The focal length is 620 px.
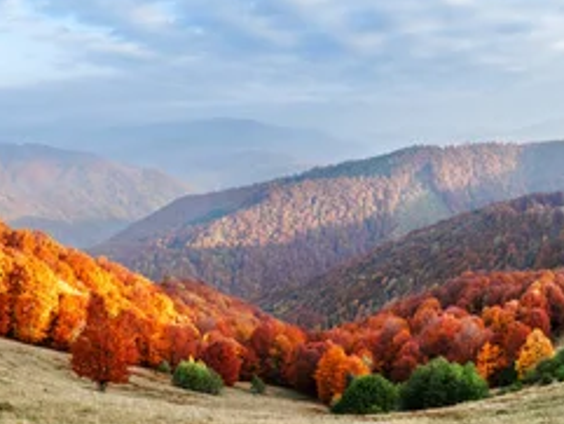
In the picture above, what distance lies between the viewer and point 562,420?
3431 cm

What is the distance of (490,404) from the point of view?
5822 cm

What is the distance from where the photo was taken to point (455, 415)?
51.3 meters

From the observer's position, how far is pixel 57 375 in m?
67.3

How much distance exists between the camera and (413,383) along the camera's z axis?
8690 centimetres

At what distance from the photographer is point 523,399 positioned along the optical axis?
57.2 meters

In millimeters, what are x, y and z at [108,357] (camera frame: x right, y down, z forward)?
(-19441, 16189, 67330)

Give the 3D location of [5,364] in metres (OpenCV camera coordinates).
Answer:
(-30.31, 16.93, 63.95)

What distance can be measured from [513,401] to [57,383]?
1572 inches

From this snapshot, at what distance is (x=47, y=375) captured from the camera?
2533 inches

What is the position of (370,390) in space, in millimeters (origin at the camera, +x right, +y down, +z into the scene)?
(9573, 21673, 82893)

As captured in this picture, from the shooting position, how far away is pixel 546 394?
56.5 metres

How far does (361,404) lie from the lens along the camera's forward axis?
82.3 m
